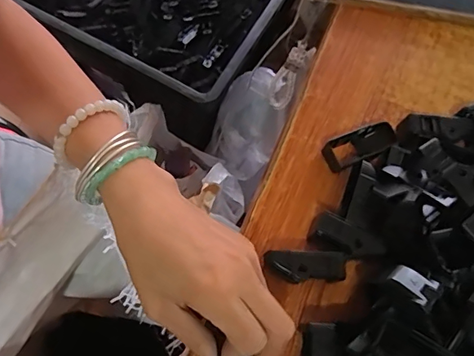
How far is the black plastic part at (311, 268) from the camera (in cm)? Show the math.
Edge pixels: (265, 265), (345, 267)
Physical size ≈ 5.3 cm
Apparent size = sqrt((345 - 265)^2 + (267 - 265)^2) = 80 px
Focal length ≈ 450 px
Distance = focal length * physical size / apparent size = 450 * 5.3 / 80 = 29.8 cm
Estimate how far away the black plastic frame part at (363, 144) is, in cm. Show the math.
Edge pixels: (324, 159), (393, 130)
Physical size ≈ 5.6 cm
Apparent size = sqrt((393 - 324)^2 + (159 - 130)^2) = 75 px
Distance = focal length * physical size / apparent size = 450 * 5.6 / 75 = 33.6 cm
